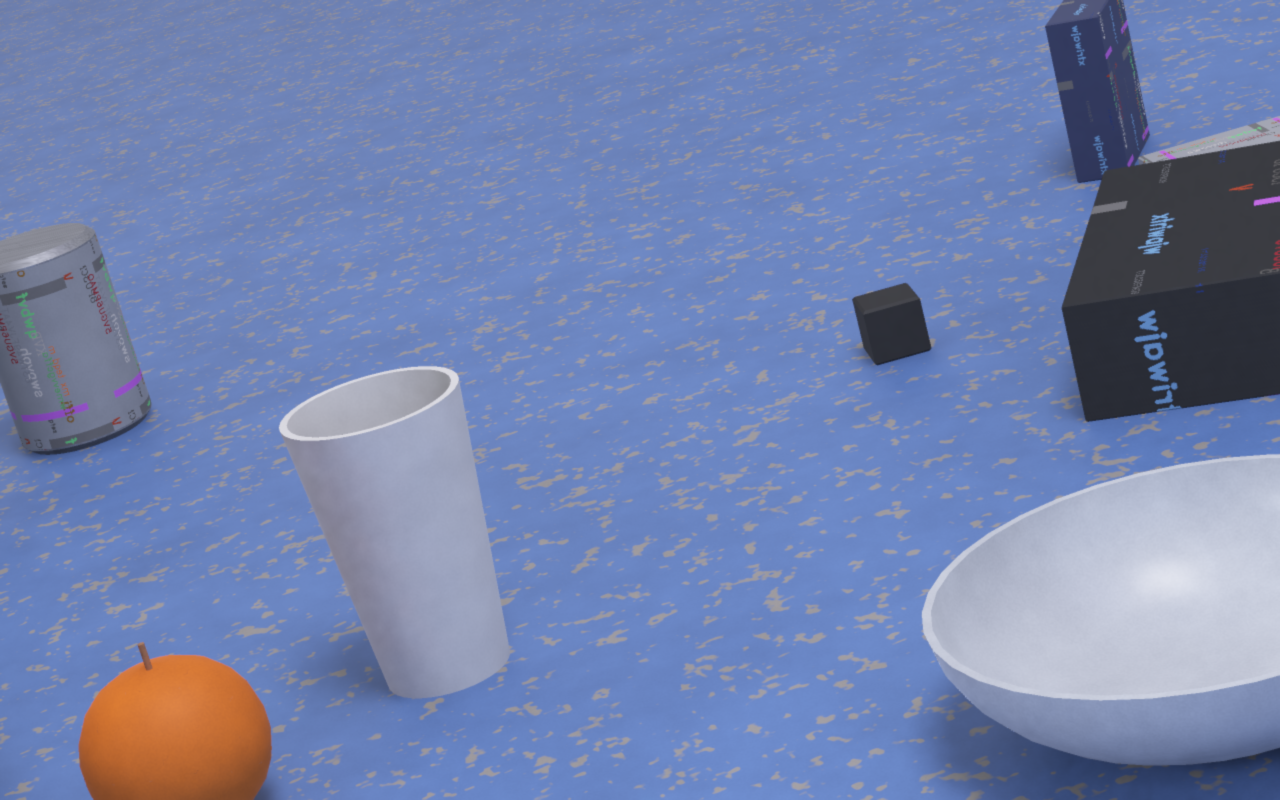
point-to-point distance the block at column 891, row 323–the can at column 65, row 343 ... 0.5 metres
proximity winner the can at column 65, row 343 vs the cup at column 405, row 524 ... the cup
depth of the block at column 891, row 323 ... 1.3 metres
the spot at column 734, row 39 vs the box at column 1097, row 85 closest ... the box at column 1097, row 85
